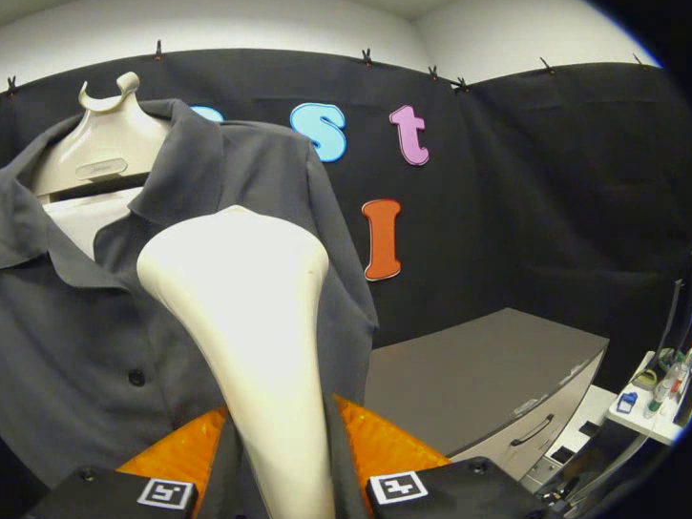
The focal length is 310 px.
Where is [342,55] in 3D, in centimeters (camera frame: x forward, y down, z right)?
(106.3, -99.2, 4.5)

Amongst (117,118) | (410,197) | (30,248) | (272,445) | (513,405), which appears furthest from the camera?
(410,197)

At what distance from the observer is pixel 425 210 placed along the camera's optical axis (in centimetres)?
129.9

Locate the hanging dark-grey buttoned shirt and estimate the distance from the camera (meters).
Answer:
(64,339), 0.182 meters

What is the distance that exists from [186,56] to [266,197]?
0.994 m

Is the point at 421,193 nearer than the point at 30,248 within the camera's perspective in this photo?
No

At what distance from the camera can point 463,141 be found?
1423 mm

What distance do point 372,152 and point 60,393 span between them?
47.82 inches

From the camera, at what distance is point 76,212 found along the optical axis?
20.0 centimetres

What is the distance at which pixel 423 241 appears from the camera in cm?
130.3

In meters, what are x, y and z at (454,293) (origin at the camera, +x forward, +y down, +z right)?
(1.430, 0.176, 0.527)

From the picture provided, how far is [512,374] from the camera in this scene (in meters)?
0.473

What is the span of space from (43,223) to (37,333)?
0.117 m

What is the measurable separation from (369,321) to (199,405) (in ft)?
0.622

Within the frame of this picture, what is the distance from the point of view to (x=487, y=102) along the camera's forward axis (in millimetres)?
1325

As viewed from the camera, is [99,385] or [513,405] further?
[513,405]

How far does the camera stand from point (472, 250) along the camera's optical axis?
147.0cm

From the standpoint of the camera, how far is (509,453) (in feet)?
1.211
